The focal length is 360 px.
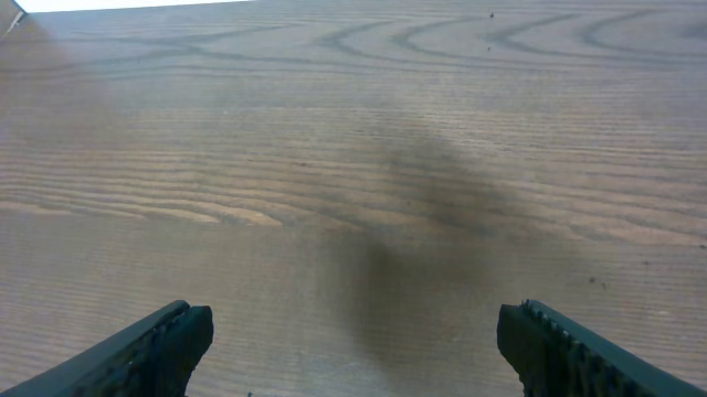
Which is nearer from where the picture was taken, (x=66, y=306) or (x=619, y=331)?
(x=619, y=331)

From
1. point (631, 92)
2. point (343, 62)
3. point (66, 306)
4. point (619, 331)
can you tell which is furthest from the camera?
point (343, 62)

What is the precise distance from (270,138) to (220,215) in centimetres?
9.6

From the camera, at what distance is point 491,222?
0.976ft

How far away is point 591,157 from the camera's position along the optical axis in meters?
0.32

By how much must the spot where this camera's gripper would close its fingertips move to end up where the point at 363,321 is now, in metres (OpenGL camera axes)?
(0.007, -0.059, -0.174)

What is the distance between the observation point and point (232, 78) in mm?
431

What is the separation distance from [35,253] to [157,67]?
25.8cm

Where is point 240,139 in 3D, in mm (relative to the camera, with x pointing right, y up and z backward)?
(-123, 63, -378)

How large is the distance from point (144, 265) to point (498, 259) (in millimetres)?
302

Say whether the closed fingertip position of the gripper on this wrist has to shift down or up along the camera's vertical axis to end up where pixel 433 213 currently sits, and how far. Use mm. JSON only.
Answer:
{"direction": "up", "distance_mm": 21}

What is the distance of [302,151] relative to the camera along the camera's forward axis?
36.0 centimetres

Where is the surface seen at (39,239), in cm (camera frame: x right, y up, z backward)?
(-30.7, -4.0, -34.3)

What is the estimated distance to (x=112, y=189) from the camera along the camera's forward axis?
0.36 m

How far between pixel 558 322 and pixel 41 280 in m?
0.41

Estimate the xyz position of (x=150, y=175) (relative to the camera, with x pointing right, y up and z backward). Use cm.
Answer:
(-21.2, 2.4, -36.8)

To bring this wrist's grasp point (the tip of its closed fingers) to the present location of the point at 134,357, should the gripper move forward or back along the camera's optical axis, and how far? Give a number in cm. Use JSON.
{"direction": "back", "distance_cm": 2.6}

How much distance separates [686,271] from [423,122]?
23.9 centimetres

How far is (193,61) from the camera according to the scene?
458 millimetres

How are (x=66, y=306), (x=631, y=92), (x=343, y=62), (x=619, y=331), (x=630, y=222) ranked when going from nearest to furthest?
(x=619, y=331) → (x=630, y=222) → (x=66, y=306) → (x=631, y=92) → (x=343, y=62)

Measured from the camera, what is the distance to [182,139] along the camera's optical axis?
0.39m

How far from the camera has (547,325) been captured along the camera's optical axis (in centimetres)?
8.1

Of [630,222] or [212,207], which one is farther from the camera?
[212,207]

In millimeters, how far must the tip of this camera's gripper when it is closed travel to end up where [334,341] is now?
184

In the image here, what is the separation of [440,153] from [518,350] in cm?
26.1

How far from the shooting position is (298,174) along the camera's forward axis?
34.5cm

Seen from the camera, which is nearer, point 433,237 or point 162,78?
point 433,237
